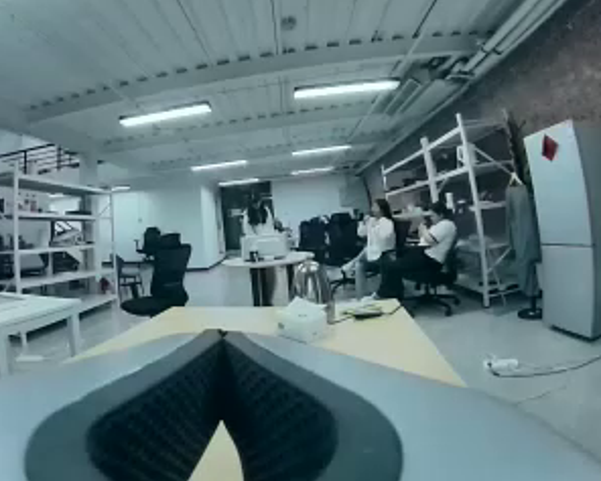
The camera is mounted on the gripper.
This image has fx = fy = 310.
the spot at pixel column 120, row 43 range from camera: 205 cm
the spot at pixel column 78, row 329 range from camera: 144 cm
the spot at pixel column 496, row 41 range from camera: 240 cm
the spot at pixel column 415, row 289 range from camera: 375 cm
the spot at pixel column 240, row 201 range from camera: 576 cm
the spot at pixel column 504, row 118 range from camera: 305 cm
